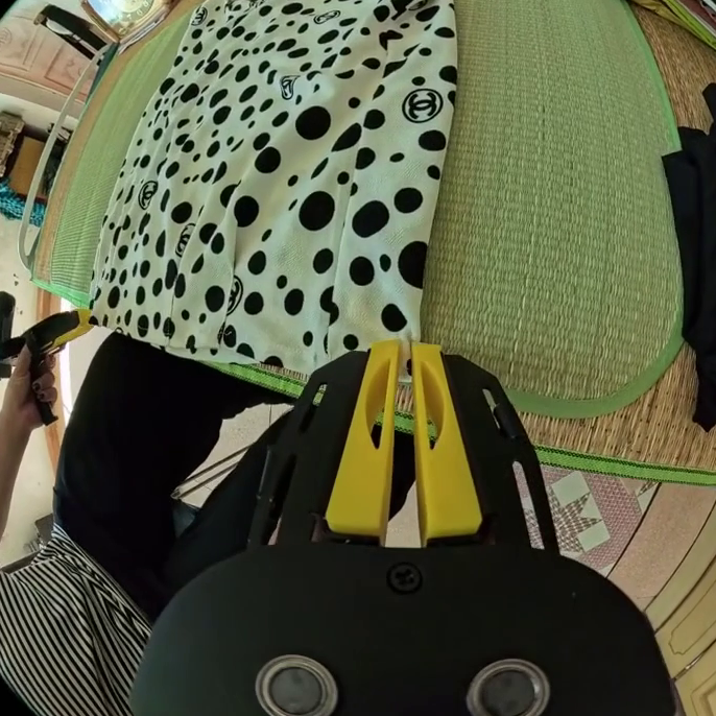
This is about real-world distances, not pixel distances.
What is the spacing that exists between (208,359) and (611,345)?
333mm

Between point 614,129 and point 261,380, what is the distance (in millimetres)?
370

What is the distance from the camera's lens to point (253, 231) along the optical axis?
240mm

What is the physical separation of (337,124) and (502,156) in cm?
14.4

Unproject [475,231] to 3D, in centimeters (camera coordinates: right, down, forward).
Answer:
(8.0, -9.0, 18.3)

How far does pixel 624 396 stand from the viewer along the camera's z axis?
0.152m

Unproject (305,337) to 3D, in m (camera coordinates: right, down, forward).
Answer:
(-0.041, -0.015, 0.223)

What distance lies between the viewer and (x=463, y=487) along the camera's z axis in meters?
0.065

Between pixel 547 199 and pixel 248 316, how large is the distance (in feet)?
0.826

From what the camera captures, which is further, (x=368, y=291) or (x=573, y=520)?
(x=573, y=520)

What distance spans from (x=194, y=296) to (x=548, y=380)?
1.031 feet

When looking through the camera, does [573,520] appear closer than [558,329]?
No

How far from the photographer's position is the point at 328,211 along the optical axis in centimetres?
21.3

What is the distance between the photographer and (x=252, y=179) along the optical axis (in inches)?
9.23

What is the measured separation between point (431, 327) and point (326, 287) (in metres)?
0.083

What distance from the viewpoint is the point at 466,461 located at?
0.231 ft

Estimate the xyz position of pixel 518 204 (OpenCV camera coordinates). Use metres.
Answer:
(0.111, -0.111, 0.170)

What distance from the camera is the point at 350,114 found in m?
0.205

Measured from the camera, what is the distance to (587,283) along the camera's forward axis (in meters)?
0.158

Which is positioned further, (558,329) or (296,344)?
(296,344)

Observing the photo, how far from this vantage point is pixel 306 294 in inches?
8.69
